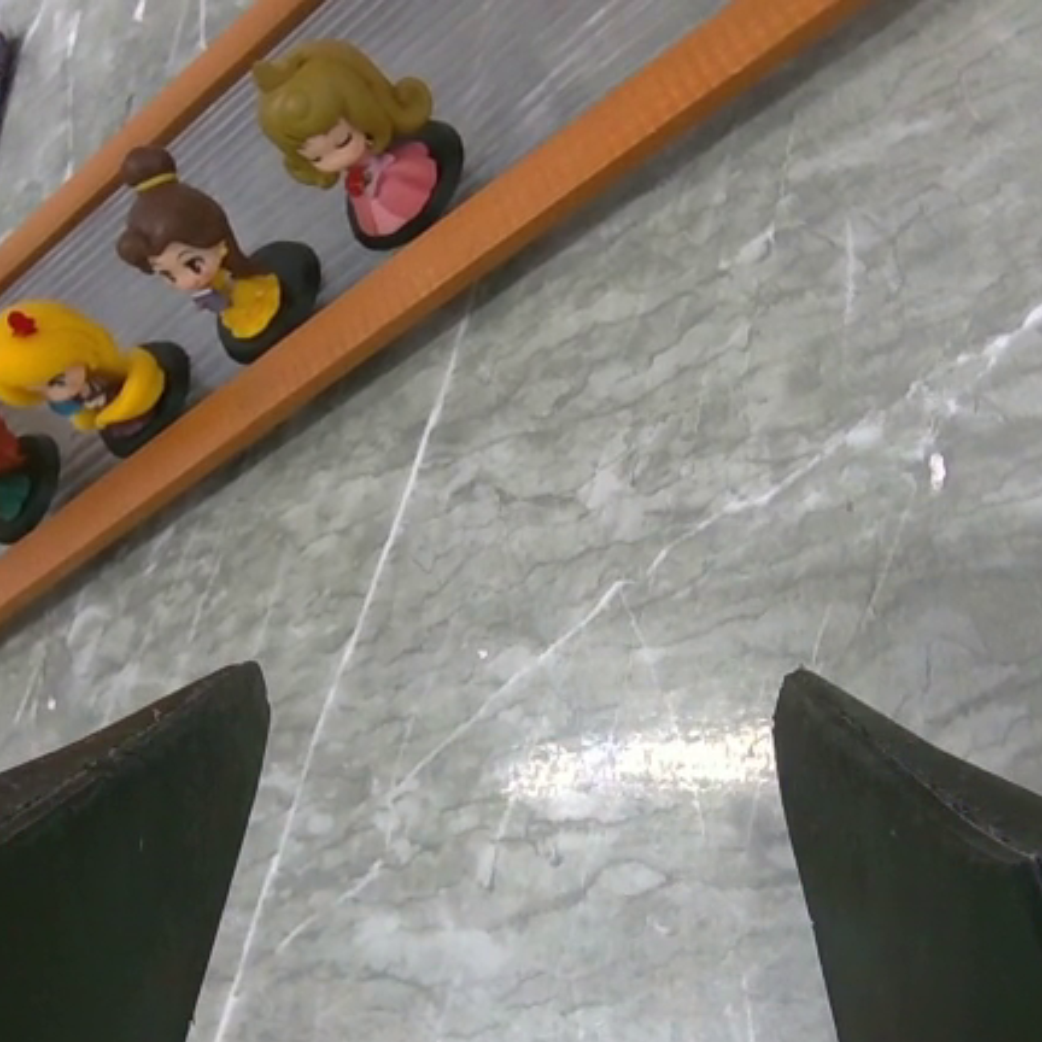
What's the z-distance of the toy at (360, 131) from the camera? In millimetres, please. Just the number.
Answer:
274
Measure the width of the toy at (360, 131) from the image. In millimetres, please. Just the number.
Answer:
48
